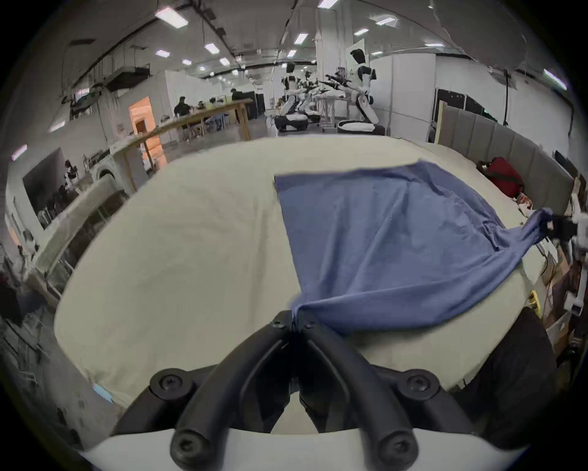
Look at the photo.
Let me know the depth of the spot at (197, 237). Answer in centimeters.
31.4 cm
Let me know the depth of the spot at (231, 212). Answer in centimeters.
36.7 cm
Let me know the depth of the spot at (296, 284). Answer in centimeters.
22.7 cm
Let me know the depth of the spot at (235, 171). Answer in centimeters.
55.9 cm
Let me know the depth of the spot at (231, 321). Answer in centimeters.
19.1 cm
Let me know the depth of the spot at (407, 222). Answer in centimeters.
29.0 cm
